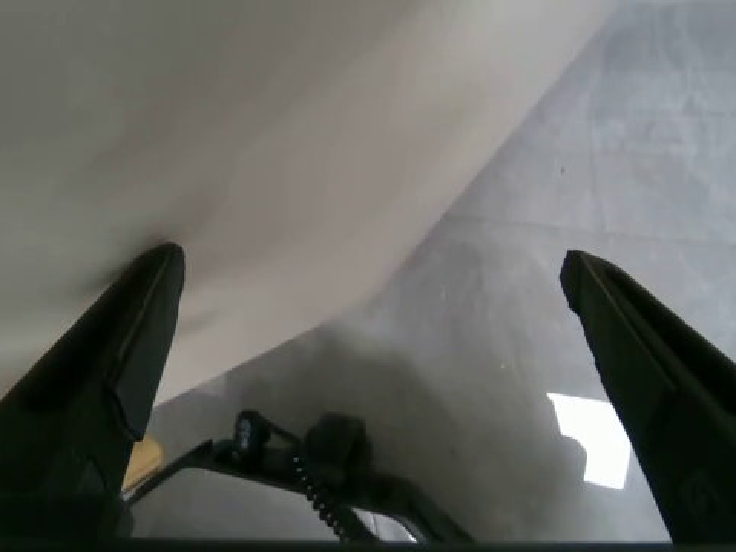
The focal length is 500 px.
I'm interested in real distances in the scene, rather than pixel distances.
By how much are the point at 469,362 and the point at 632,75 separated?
1.283 ft

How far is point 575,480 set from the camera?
64.8 centimetres

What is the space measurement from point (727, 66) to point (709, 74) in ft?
0.059

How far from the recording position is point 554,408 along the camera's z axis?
641 millimetres

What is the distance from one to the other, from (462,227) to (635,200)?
200mm

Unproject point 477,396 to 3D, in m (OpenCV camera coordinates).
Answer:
(0.143, 0.158, 0.664)

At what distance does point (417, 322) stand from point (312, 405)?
0.201 m

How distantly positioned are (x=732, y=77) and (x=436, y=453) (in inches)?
22.21

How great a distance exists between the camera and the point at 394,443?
0.704 metres

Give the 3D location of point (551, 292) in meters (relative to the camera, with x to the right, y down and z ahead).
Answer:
(0.224, 0.020, 0.627)

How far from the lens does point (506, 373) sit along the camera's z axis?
2.132 feet

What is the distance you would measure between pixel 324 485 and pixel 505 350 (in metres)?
0.287

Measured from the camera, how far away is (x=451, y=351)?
0.669 metres

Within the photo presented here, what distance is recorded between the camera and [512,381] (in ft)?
2.128

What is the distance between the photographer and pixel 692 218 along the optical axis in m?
0.586

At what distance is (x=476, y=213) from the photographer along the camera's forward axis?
2.132 feet

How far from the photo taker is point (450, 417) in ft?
2.212

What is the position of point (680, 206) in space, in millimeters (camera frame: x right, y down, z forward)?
(355, -80, 588)
